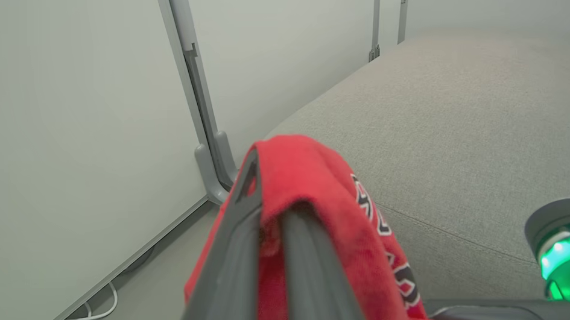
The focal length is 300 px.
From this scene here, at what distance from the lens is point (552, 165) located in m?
0.411

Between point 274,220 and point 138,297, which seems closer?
point 274,220

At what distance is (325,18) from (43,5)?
92.0cm

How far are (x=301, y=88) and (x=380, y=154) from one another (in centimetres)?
71.3

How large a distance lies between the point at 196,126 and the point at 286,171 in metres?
0.745

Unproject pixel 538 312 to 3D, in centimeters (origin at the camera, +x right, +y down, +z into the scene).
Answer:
(9.5, 5.7, 11.1)

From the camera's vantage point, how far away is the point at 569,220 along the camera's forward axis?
0.140 meters

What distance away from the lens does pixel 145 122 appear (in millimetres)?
660

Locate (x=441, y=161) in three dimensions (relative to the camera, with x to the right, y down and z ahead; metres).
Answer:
(0.232, 0.002, 0.441)

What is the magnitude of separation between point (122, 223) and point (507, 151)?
2.526 ft

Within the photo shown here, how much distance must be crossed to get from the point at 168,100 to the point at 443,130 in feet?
1.926

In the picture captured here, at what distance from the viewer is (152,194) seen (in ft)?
2.395

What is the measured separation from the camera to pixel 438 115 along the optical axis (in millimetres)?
537

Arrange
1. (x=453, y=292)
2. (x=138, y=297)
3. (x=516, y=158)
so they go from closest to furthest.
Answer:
1. (x=453, y=292)
2. (x=516, y=158)
3. (x=138, y=297)

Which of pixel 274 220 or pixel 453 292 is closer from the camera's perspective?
pixel 274 220

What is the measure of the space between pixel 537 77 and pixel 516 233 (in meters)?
0.499

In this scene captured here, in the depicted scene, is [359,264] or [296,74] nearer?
[359,264]

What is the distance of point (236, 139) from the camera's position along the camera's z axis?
36.45 inches

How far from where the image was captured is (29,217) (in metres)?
0.525

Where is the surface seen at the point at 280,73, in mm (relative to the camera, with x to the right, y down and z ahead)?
(-15, -299, 1000)

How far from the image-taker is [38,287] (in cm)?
57.0

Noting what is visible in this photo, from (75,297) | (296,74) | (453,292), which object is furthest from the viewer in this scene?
(296,74)

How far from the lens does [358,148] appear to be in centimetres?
49.9
